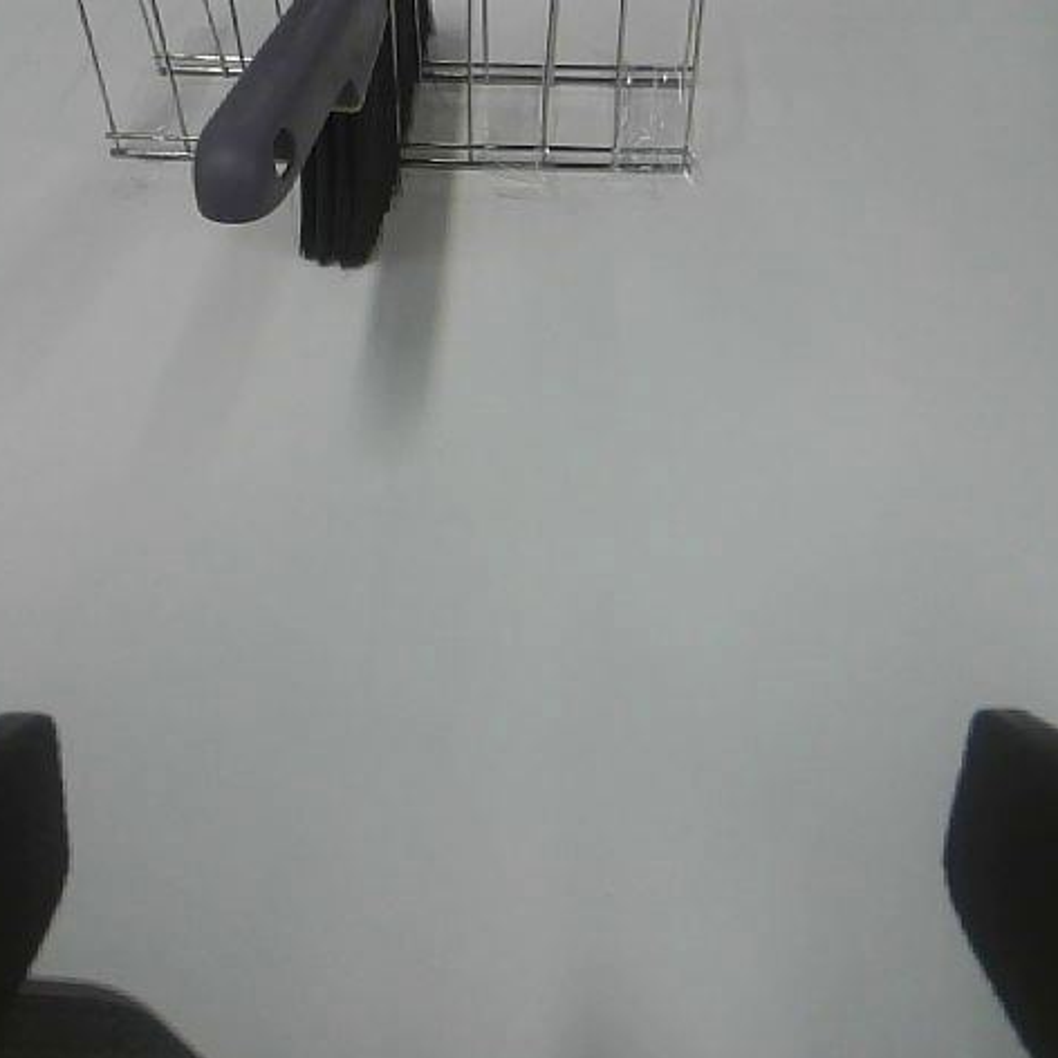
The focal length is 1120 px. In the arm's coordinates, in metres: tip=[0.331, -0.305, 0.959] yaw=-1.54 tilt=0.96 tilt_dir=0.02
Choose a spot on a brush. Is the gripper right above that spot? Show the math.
Brush: pixel (314, 113)
Spot straight below the gripper: below the image
Error right in the image ≈ -0.058 m
Error up in the image ≈ 0.282 m
Image right, in the arm's axes = (cos(yaw), sin(yaw)) = (cos(-1.54), sin(-1.54)) = (0.031, -1.000)
Image up, in the arm's axes = (-sin(yaw), cos(yaw)) = (1.000, 0.031)
Move = error right × image right + error up × image up = -0.058 × (0.031, -1.000) + 0.282 × (1.000, 0.031) = (0.280, 0.067) m
Goal = tip + move = (0.331, -0.305) + (0.280, 0.067) = (0.611, -0.238) m
Distance to move = √(0.280² + 0.067²) = 0.288 m
Lined up (within 0.02 m)? 0.288 ≥ 0.02, so no
